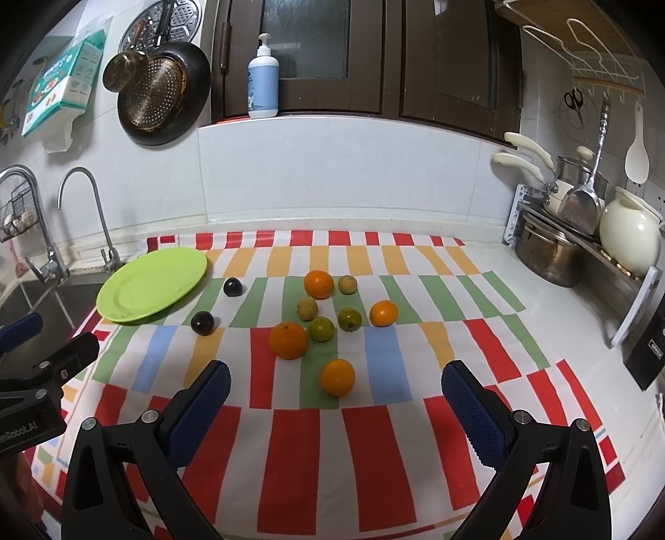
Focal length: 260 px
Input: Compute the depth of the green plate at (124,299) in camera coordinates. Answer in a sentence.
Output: From the viewpoint of this photo, the green plate at (124,299) is 320 mm away.
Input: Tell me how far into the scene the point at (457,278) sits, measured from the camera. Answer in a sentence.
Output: The camera sees the point at (457,278) at a depth of 413 mm.
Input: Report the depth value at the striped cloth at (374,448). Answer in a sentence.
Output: Relative to the camera, the striped cloth at (374,448) sits at a depth of 183 mm.
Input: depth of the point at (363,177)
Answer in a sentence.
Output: The point at (363,177) is at a depth of 477 mm.
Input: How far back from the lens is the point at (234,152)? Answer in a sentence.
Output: The range from the camera to the point at (234,152) is 416 mm.
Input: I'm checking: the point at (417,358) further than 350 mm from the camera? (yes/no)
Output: No.
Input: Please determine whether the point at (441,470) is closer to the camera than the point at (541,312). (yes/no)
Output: Yes.
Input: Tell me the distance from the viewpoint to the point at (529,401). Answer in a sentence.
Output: From the viewpoint of this photo, the point at (529,401) is 205 mm away.
